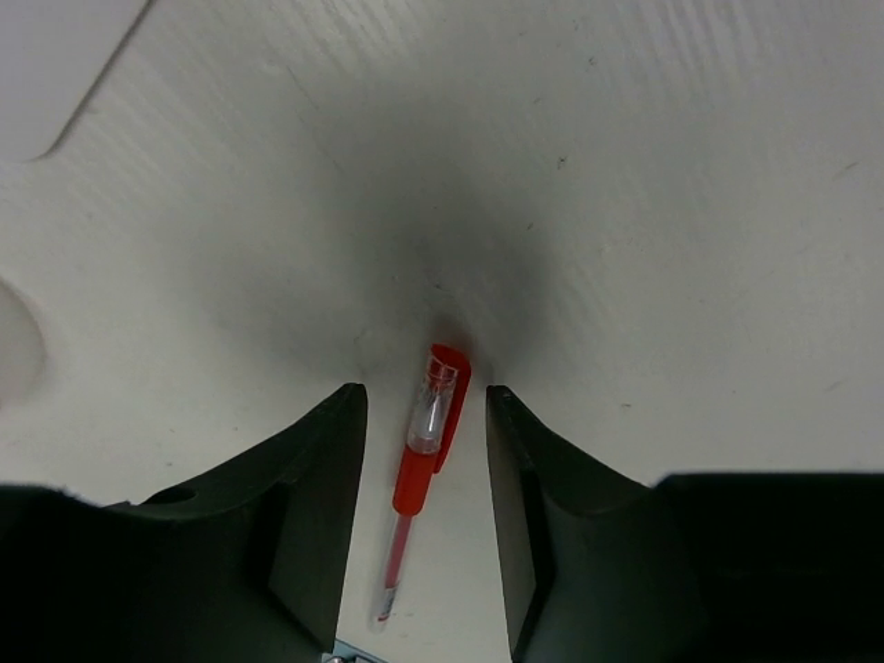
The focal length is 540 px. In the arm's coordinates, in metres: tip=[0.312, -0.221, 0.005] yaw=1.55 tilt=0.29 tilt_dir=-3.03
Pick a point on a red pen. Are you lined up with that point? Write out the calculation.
Red pen: at (426, 442)
Spot straight below the gripper: (425, 389)
Gap right in the picture ~ 0.000 m
Gap up in the picture ~ -0.018 m
Picture right, in the arm's axes = (cos(yaw), sin(yaw)) = (cos(1.55), sin(1.55)) = (0.021, 1.000)
Picture up, in the arm's axes = (-sin(yaw), cos(yaw)) = (-1.000, 0.021)
Move = gap right * picture right + gap up * picture up = 0.000 * (0.021, 1.000) + (-0.018) * (-1.000, 0.021) = (0.018, 0.000) m
Target = tip + move = (0.312, -0.221) + (0.018, 0.000) = (0.330, -0.221) m
Length of the move = sqrt(0.018**2 + 0.000**2) = 0.018 m
Lined up (within 0.02 m)? 0.018 < 0.02, so yes
